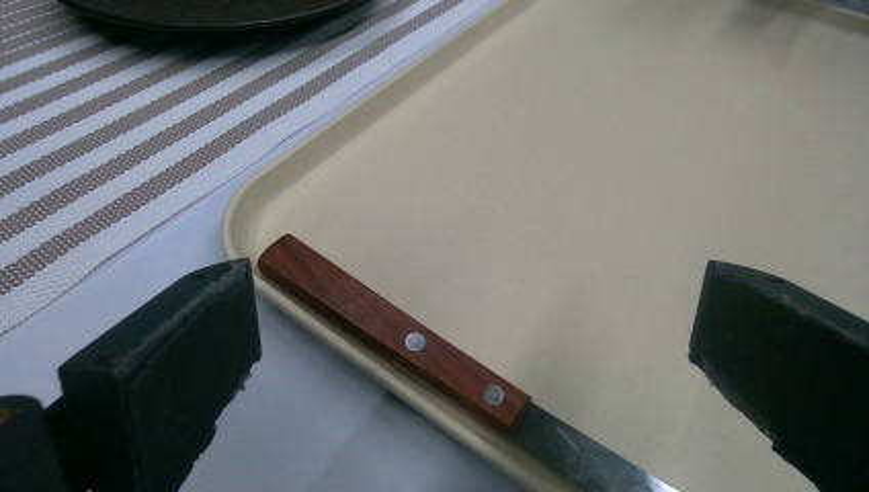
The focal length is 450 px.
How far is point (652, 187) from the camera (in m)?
0.198
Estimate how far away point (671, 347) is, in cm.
15.1
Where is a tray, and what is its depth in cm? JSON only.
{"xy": [619, 142], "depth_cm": 21.6}
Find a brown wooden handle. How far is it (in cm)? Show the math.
Position in the image: (308, 277)
Edges: (268, 249), (520, 418)
Size in the image = sqrt((520 - 268)**2 + (418 - 249)**2) = 303 px
True size ~ 9.7 cm
Distance from the camera = focal length * true size / size in the image = 450 * 9.7 / 303 = 14.4 cm
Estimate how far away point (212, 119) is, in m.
0.209
